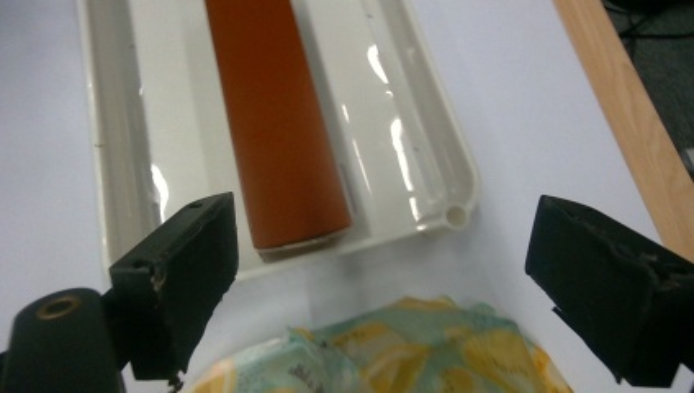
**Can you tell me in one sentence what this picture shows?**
A robot gripper's dark fingers are above a white surface with a pale tray holding a long reddish-brown object, next to a crumpled teal and yellow patterned item.

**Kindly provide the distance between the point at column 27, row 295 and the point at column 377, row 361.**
20.0 cm.

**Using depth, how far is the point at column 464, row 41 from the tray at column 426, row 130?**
9.8 cm.

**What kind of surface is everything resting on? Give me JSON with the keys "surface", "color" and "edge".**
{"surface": "tabletop", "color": "white", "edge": "light brown, wood-look"}

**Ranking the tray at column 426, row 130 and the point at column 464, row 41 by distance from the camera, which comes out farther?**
The point at column 464, row 41.

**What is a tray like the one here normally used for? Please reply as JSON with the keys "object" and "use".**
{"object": "tray", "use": "holding or carrying things"}

